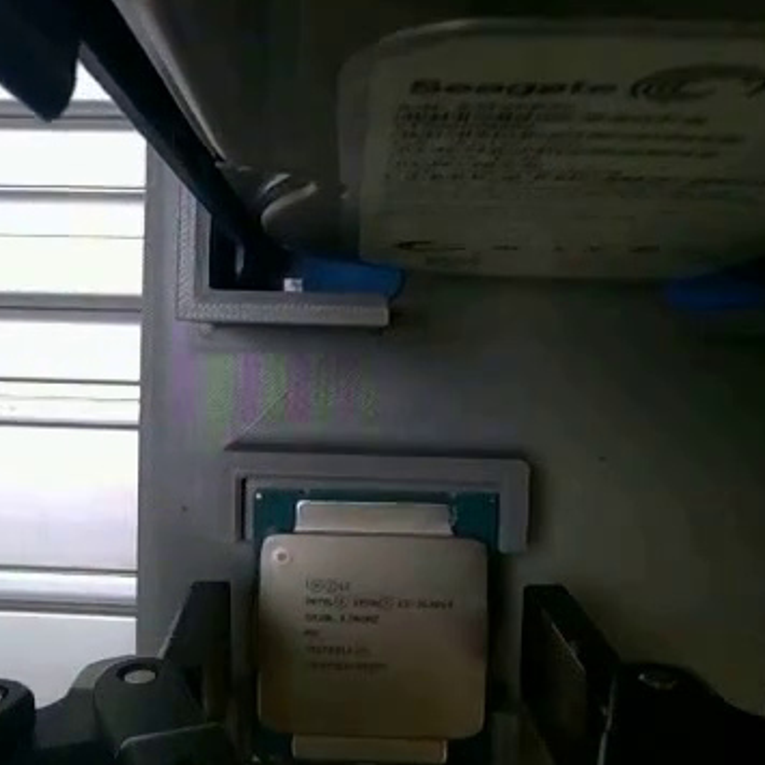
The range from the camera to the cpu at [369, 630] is 15 cm.
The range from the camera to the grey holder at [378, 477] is 15 cm.
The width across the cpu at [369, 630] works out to 4 cm.
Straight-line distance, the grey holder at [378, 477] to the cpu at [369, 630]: 3 cm.
